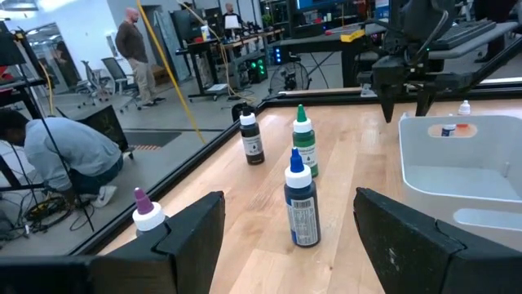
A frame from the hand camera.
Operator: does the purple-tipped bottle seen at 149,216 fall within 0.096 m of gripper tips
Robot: No.
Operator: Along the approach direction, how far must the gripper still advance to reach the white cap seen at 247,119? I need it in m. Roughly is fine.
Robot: 0.36 m.
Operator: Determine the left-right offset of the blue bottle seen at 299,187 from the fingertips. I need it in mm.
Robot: Right 27 mm.
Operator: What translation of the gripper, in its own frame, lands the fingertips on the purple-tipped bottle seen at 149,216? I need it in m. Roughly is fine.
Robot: Left 0.12 m, then down 0.09 m, then forward 0.12 m.
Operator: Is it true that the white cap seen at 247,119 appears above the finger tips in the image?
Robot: Yes.
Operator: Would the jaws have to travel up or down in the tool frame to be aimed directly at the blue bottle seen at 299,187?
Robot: Down.
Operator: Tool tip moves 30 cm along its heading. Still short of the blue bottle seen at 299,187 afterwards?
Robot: No.
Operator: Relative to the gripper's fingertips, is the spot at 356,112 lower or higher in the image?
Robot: Higher.
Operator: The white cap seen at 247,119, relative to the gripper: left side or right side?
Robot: Left.
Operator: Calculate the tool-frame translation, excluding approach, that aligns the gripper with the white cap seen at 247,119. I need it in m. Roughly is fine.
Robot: Left 0.04 m, then down 0.05 m.
